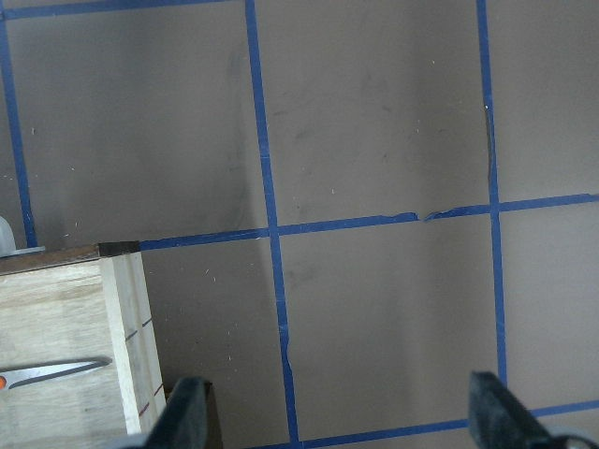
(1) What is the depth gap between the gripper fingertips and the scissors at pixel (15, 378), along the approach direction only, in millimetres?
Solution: 162
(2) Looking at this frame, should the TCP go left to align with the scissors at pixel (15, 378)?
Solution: yes
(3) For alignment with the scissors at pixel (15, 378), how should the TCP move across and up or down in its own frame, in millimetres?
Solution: 233 to the left; 77 down
